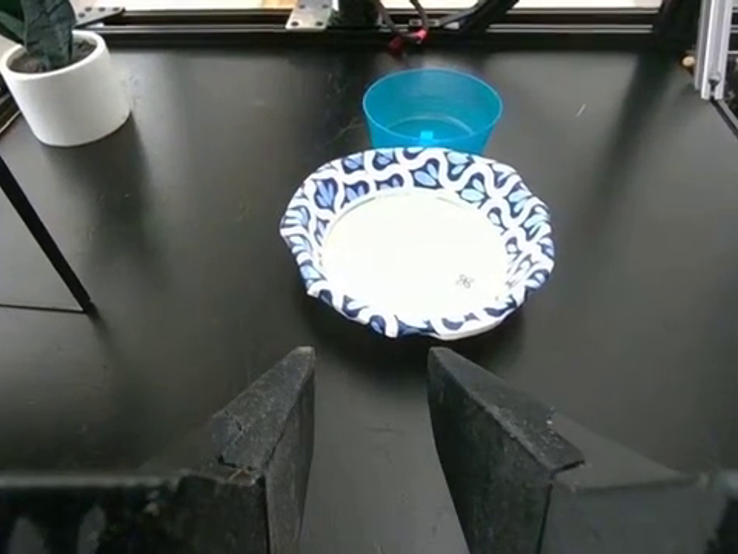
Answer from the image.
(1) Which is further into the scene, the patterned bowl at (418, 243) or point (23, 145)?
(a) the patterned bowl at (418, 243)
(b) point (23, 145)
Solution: b
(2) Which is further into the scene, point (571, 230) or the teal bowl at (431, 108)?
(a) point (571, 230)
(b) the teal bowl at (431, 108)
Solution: b
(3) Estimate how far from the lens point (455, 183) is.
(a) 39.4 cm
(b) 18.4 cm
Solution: a
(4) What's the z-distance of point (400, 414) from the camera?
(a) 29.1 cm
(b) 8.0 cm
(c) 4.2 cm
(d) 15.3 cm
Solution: a
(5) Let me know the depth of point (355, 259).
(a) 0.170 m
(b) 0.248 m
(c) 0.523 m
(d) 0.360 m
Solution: d
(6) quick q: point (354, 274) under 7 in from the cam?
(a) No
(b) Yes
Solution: a
